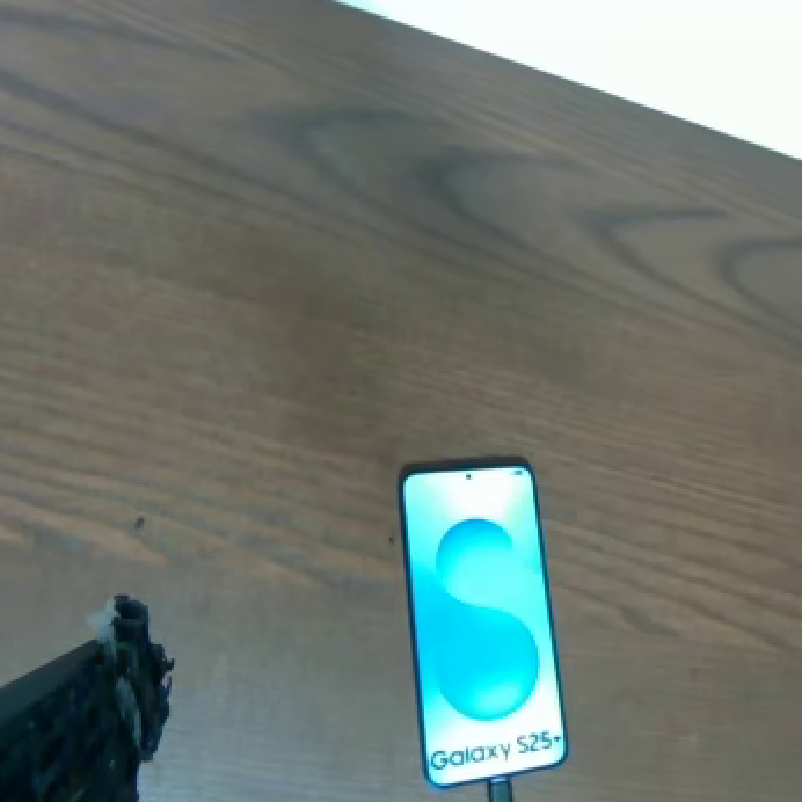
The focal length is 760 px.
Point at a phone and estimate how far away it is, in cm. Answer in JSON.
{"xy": [490, 696], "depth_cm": 38.3}
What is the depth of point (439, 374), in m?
0.43
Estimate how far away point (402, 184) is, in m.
0.45
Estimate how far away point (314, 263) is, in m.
0.42
